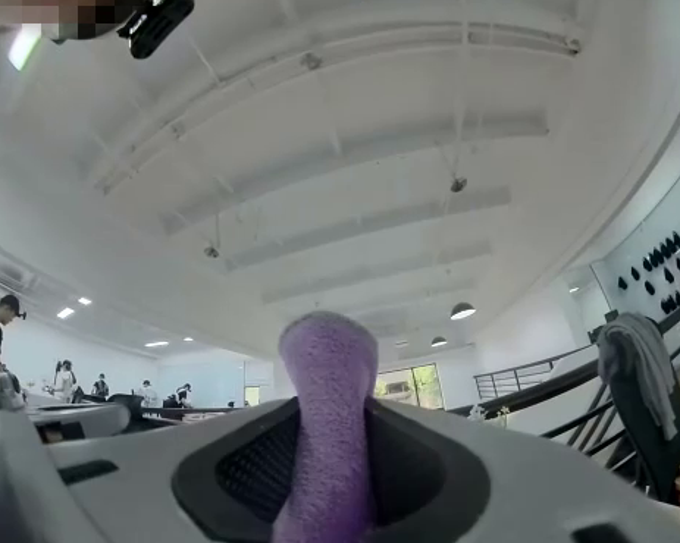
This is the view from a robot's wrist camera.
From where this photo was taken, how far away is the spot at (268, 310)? approximately 5.7 meters
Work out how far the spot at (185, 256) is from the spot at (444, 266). approximately 5.3 meters
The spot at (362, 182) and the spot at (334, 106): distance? approximately 1.1 meters
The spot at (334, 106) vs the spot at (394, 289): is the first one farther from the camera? no
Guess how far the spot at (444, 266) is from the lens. approximately 4.8 meters
